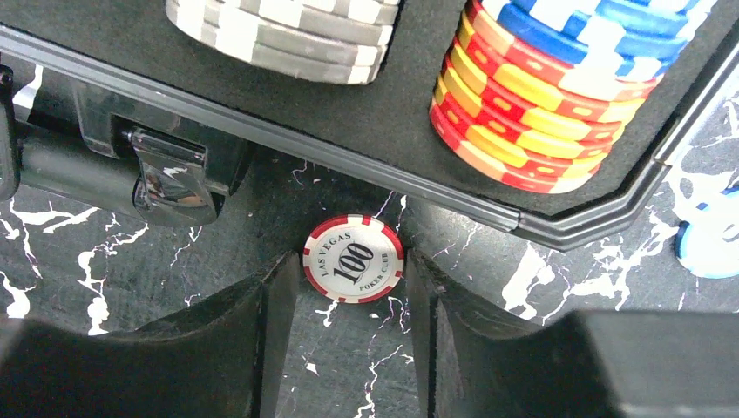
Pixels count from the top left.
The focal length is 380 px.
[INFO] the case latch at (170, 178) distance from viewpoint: 0.098 m
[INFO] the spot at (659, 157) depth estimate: 0.079 m
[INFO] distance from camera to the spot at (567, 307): 0.162 m
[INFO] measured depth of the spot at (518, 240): 0.148 m
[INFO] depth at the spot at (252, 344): 0.090 m
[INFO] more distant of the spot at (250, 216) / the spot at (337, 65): the spot at (250, 216)
